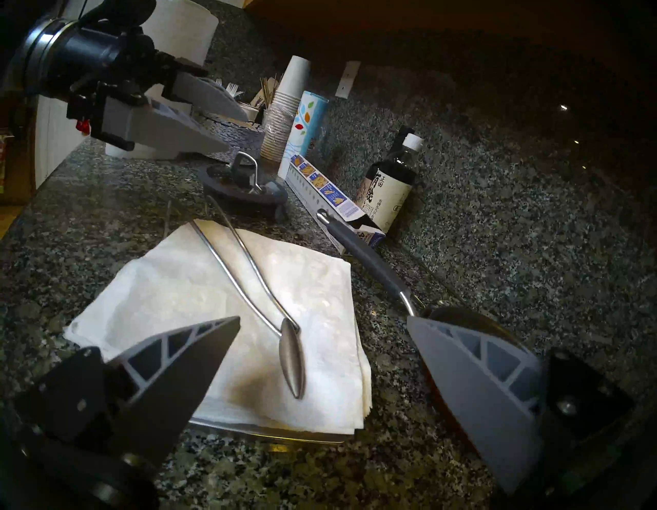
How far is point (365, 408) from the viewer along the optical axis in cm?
14.7

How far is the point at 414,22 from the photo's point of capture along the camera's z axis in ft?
1.533

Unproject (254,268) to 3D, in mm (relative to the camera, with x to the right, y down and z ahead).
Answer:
(-58, 13, 208)

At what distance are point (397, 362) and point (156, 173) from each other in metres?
0.465

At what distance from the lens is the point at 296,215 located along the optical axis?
1.528 feet

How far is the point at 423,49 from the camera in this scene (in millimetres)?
477

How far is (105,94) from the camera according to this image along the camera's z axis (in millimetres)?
124

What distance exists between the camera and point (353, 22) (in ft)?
2.006

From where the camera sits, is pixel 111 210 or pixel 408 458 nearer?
pixel 408 458

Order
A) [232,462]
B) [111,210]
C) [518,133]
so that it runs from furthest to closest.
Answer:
1. [518,133]
2. [111,210]
3. [232,462]

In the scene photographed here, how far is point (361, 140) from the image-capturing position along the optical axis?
2.108 feet

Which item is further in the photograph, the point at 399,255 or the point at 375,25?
the point at 375,25

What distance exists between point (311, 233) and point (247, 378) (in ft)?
1.024

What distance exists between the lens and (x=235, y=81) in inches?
35.77

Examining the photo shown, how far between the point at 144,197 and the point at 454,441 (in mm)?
459

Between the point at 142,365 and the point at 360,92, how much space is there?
30.02 inches

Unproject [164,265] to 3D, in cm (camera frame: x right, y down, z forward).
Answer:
(-11.6, 0.9, 17.2)

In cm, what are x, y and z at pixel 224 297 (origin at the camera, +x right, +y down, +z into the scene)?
(-7.0, 3.1, 17.1)

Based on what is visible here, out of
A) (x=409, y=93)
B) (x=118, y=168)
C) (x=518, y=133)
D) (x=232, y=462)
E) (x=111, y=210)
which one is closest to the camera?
(x=232, y=462)

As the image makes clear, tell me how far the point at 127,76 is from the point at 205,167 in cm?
23.8

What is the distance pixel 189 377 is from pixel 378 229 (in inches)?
13.75

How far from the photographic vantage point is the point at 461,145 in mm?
423
